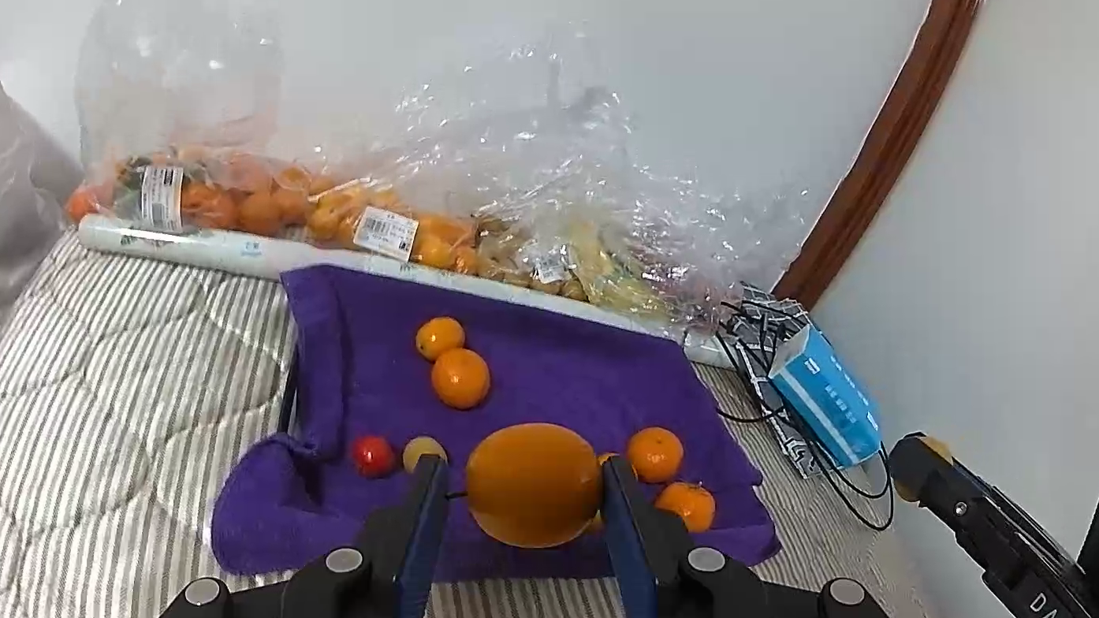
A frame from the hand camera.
how wide would u say the large orange at (x=533, y=478) is
(Unit: m)

approx. 0.032 m

Which is nearer to the camera, would you say: the large orange at (x=533, y=478) or the blue tissue pack at (x=809, y=375)?

the large orange

So how far away from us is the purple towel in this picture (m)?

approx. 0.215 m

nearer the camera? the small red fruit or the small orange at (x=656, y=453)

the small red fruit

